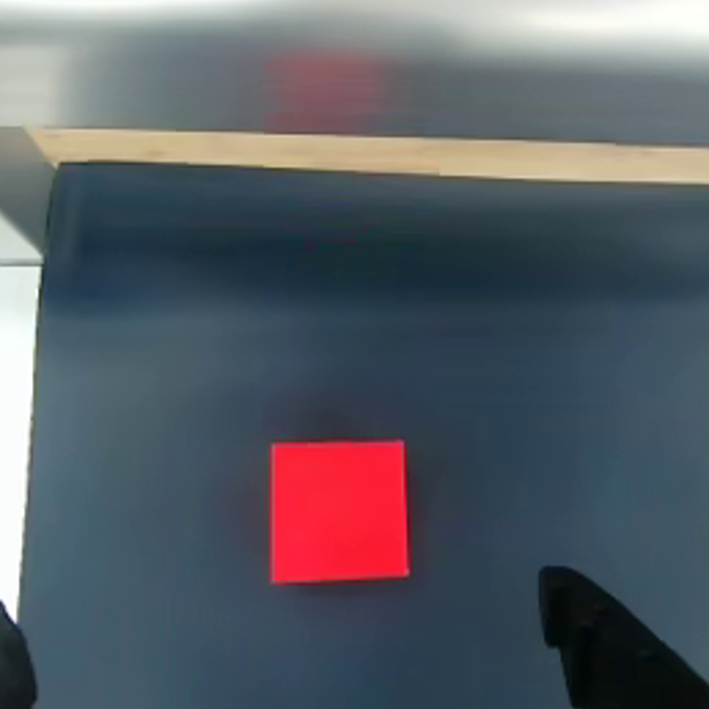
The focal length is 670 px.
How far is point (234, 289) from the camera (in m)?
0.188
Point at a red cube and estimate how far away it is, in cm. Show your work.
Position in the image: (339, 507)
Edge pixels: (340, 443), (340, 578)
Size in pixels = 578 - 443 = 135 px
Actual size ≈ 2.9 cm
Distance = focal length * actual size / size in pixels = 670 * 2.9 / 135 = 14.4 cm
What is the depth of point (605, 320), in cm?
20.2
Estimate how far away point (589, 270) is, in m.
0.205
